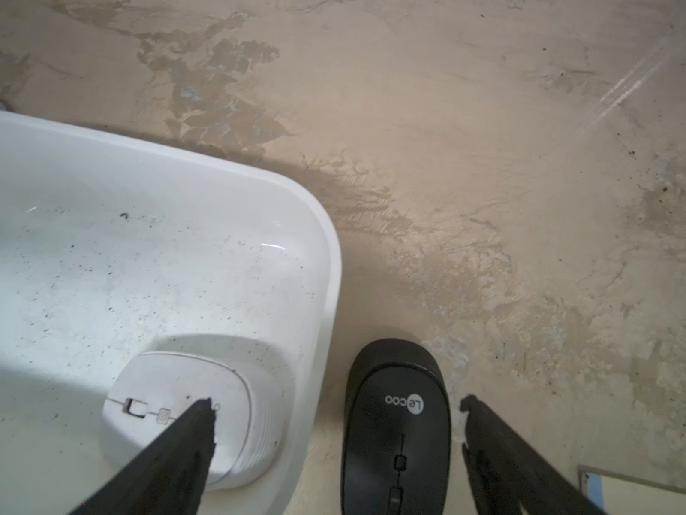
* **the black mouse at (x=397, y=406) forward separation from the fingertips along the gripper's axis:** 0.042 m
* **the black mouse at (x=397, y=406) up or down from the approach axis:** down
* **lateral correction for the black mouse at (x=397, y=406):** right
